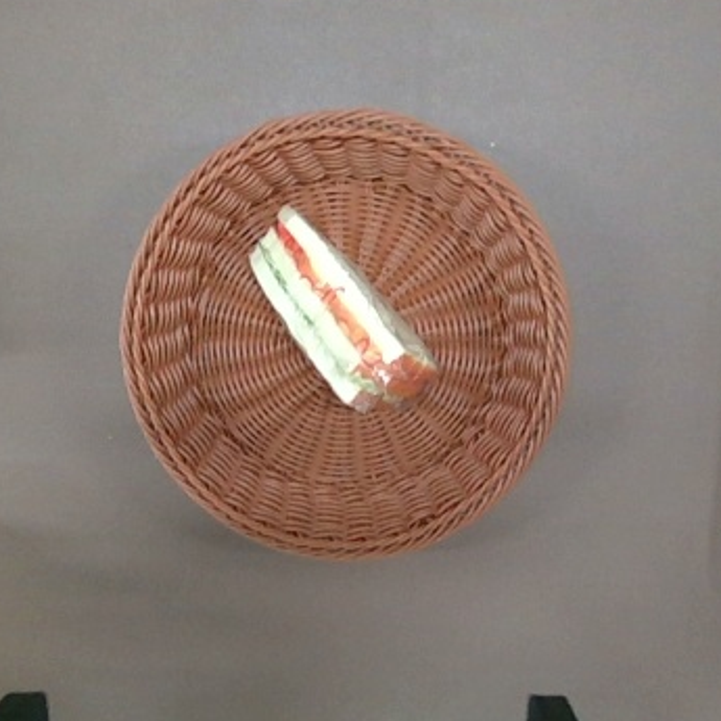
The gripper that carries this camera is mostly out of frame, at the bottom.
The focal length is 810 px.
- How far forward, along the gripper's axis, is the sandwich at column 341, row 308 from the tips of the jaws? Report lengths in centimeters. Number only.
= 32.7
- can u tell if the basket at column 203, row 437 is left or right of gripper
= left
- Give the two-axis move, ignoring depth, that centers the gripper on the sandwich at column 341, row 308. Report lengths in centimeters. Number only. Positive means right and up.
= 0.6, 8.1
